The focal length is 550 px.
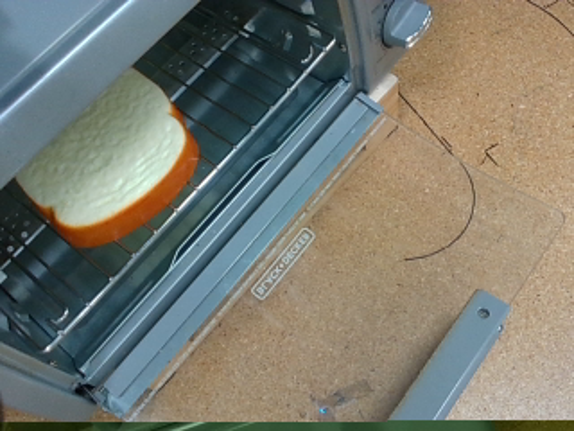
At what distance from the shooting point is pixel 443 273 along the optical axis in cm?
42.4

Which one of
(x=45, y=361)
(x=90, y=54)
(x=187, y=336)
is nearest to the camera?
(x=90, y=54)

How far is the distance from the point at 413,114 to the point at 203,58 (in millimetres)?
195

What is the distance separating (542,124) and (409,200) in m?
0.133

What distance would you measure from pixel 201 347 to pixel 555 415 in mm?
254

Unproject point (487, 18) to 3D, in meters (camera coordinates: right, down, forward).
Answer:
(0.184, -0.188, 0.533)

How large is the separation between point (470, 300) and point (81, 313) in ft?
0.782

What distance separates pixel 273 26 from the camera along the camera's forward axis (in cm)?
41.2

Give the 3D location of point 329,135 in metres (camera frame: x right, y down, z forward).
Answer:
(0.025, -0.059, 0.411)

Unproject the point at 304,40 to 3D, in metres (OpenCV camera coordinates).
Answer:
(0.006, -0.127, 0.403)

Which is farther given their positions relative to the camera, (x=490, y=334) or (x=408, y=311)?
(x=408, y=311)

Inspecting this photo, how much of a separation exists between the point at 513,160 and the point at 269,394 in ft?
0.895

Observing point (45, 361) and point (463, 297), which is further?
point (463, 297)

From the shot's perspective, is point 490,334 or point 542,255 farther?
point 542,255

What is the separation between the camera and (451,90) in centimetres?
50.2

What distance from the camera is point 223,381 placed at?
41.1 centimetres

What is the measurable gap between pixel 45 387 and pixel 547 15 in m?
0.521

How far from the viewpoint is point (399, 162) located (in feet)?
1.558

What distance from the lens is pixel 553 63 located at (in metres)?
0.498

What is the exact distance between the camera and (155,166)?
1.044ft

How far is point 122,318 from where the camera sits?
1.171 feet

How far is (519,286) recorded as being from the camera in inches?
16.19

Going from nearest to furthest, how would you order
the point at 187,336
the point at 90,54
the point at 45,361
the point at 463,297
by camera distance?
1. the point at 90,54
2. the point at 45,361
3. the point at 187,336
4. the point at 463,297
